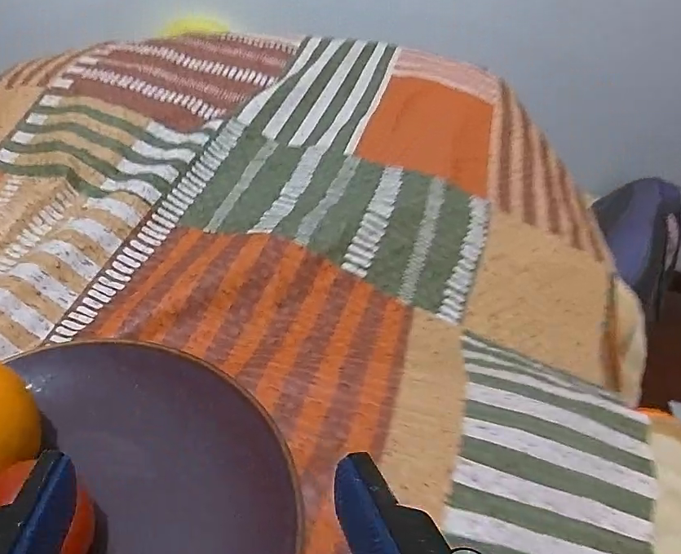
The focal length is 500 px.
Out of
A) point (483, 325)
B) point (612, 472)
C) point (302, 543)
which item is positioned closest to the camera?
point (302, 543)

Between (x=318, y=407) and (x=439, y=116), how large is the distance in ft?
1.11

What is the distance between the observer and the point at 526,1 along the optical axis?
1.04 meters

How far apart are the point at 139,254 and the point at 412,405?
0.617ft

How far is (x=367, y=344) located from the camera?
0.27m

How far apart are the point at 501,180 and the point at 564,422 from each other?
0.24 metres

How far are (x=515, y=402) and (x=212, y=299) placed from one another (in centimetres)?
17.4

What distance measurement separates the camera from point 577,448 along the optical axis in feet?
0.75

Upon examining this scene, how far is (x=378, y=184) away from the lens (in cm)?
37.1

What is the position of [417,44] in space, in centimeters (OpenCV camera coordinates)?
(21.4, -55.9, 113.1)

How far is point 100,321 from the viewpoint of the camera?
0.25m

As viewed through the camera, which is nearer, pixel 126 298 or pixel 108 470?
pixel 108 470

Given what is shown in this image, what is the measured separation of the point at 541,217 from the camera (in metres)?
0.40

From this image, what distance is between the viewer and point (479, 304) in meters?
0.34

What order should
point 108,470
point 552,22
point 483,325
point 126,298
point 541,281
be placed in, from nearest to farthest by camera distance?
1. point 108,470
2. point 126,298
3. point 483,325
4. point 541,281
5. point 552,22

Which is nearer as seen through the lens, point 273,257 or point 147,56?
point 273,257

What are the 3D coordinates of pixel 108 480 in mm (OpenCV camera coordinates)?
(-93, 84, 180)

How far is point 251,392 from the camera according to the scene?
0.23 m

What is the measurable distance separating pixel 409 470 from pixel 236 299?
13.6 cm

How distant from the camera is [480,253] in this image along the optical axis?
0.35 meters

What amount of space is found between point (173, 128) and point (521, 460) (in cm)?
36.4

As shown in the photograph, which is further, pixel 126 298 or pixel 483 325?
pixel 483 325

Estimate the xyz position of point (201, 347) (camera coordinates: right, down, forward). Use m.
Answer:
(-0.073, 0.037, 0.256)
